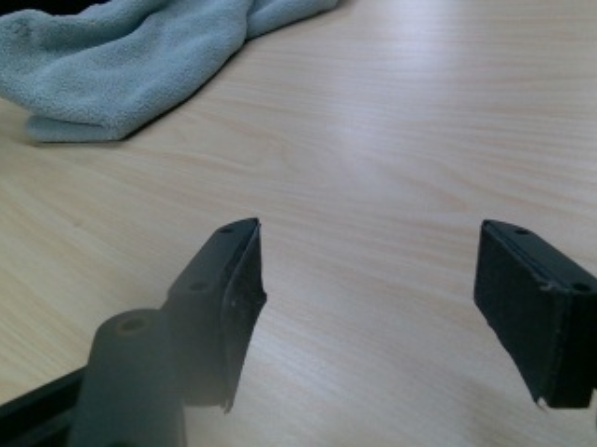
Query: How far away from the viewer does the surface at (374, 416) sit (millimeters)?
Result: 132 millimeters.
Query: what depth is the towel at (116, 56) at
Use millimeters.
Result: 353 millimeters.
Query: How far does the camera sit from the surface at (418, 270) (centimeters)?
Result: 16.6 centimeters.
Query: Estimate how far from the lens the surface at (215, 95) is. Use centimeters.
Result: 33.6 centimeters.
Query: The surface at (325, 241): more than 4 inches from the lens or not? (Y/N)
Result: Y.
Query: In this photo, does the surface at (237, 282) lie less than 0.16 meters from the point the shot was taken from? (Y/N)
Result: Y.
